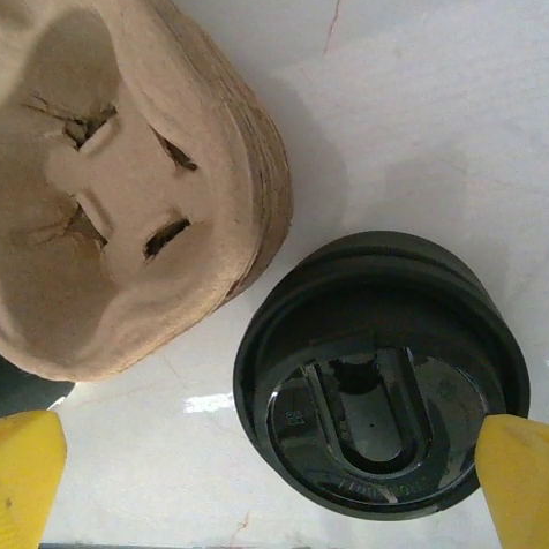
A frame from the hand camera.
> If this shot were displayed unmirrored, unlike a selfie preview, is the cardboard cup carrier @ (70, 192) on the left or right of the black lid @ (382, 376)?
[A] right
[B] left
B
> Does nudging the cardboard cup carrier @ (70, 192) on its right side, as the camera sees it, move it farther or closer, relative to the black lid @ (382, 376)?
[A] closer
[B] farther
B
